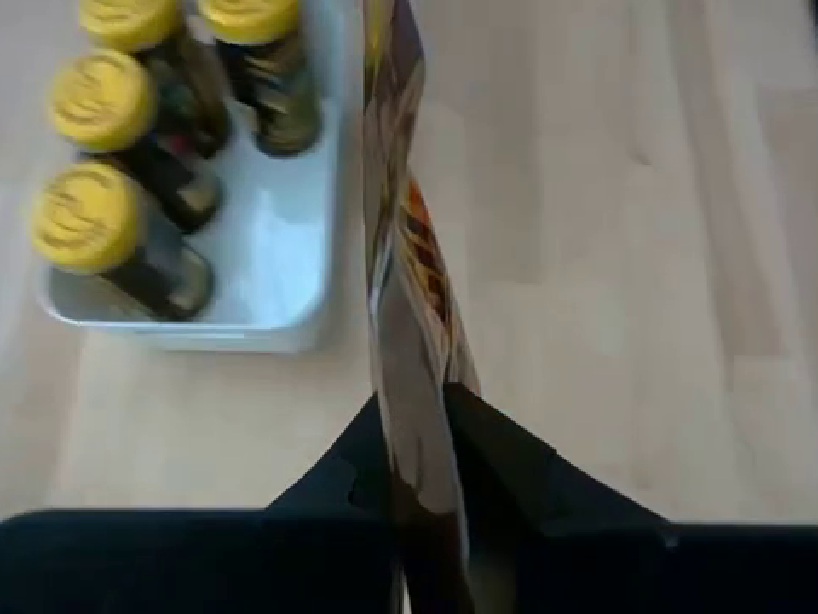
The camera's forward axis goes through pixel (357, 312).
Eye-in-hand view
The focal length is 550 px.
Input: Using the camera axes x right, y down, z forward, what are the x, y, z coordinates of the yellow lid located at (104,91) in inches?
Output: (-4.6, -4.0, 10.0)
